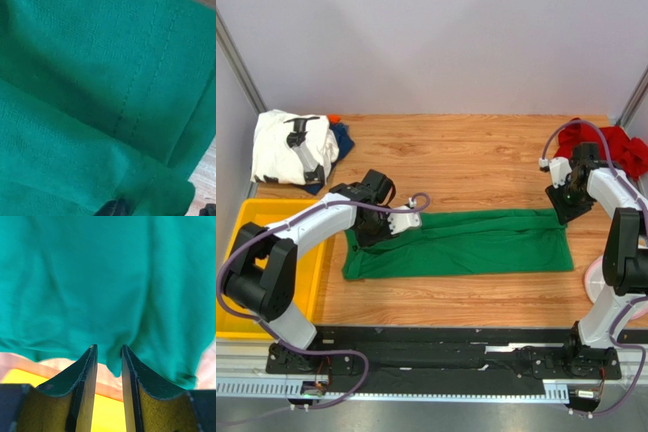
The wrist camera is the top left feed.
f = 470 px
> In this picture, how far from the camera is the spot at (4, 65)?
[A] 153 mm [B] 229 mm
A
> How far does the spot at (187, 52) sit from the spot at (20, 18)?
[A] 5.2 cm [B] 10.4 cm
A
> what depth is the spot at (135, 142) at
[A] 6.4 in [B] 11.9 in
A
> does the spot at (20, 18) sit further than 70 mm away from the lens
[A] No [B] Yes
B
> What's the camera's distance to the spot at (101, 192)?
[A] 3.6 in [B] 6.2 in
B
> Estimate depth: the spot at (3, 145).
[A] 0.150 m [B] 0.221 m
A
